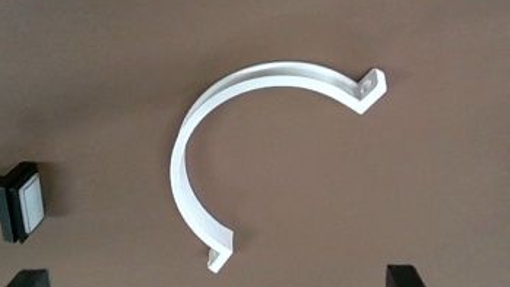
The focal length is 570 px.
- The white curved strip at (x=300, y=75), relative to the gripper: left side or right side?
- Right.
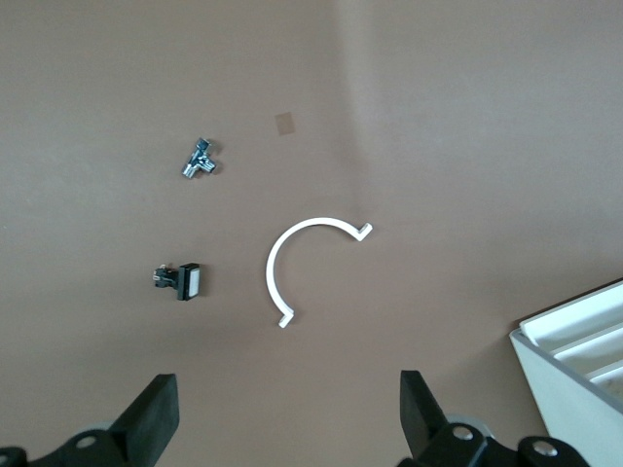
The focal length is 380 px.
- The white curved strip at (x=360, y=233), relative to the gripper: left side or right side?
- Right.
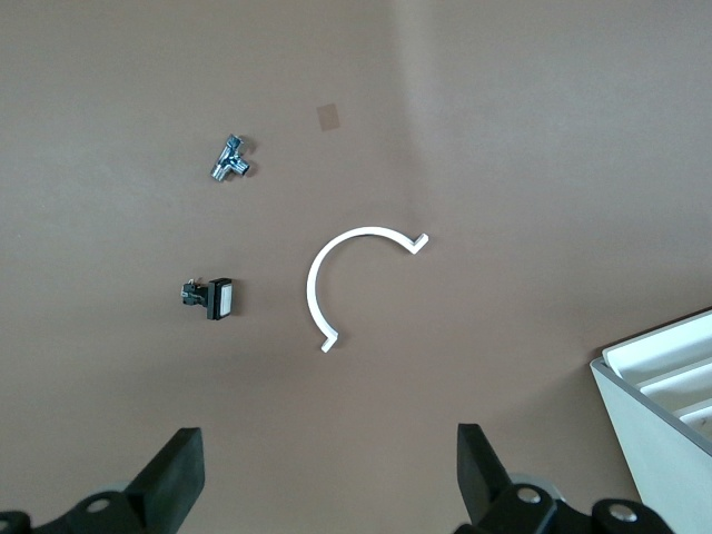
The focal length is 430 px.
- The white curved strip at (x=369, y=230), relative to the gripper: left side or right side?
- Right.
